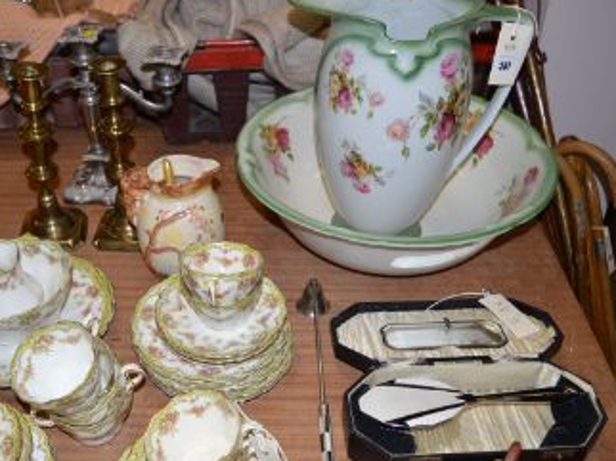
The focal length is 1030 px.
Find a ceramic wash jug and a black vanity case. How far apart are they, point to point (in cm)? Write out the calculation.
Ceramic wash jug: at (396, 98), depth ≈ 106.3 cm
Black vanity case: at (463, 368), depth ≈ 106.4 cm
Gap across the image ≈ 28.7 cm
Depth gap = 106.4 − 106.3 = 0.1 cm
Straight-line distance = √(gap across the image² + depth gap²) = √(28.7² + 0.1²) = 28.7 cm
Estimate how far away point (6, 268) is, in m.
1.098
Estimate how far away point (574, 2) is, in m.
1.394
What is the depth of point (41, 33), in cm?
140.8
